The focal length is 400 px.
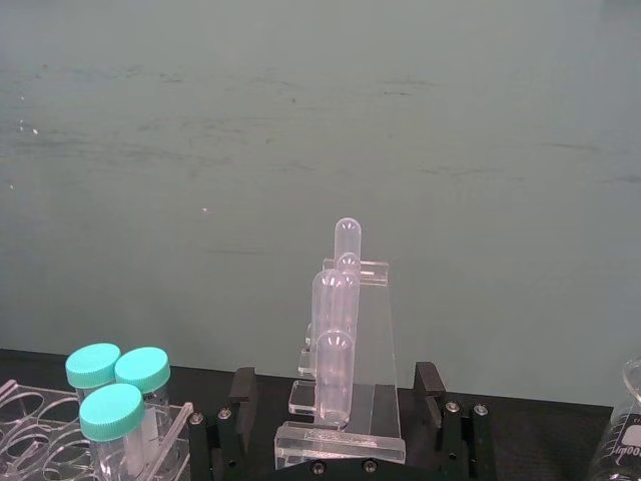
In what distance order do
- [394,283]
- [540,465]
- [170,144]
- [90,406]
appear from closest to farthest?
[90,406] → [540,465] → [170,144] → [394,283]

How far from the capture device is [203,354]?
0.907 meters

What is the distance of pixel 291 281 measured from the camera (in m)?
0.802

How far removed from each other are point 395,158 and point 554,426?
1.466 ft

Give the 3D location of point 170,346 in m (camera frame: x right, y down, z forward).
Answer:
(-0.342, 0.242, 0.907)

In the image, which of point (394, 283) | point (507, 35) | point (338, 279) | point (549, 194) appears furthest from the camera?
point (394, 283)

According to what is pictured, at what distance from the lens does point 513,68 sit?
0.593 m

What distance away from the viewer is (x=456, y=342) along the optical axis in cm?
82.4

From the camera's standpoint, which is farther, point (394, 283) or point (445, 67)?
point (394, 283)

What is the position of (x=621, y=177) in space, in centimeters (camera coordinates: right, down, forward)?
(48.9, -10.3, 63.2)

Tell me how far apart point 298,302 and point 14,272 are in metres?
0.640

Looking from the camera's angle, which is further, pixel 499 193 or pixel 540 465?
pixel 499 193

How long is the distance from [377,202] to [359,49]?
0.833ft

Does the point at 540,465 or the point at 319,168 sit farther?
the point at 319,168

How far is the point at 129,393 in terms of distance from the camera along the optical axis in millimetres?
243

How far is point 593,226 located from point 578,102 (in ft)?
0.708

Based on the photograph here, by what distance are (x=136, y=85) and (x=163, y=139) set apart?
99mm

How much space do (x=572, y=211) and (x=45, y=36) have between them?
37.35 inches

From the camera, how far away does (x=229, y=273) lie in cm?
81.0

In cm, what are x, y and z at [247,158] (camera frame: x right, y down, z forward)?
(-12.8, -14.9, 70.8)

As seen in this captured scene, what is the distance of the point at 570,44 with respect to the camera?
573mm

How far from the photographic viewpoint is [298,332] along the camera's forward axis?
2.803 ft

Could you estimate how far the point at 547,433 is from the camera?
0.368m
